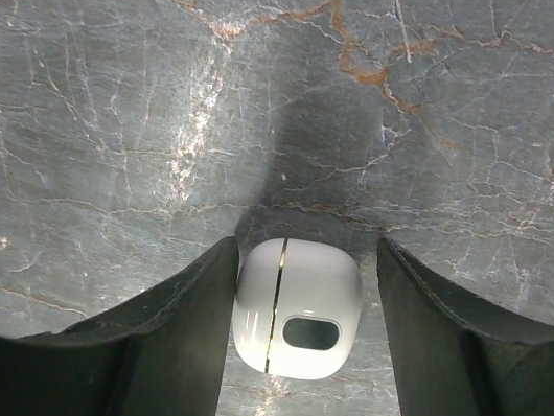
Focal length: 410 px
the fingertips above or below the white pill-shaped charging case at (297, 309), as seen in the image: above
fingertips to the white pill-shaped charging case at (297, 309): 1 inch
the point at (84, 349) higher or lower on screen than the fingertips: lower
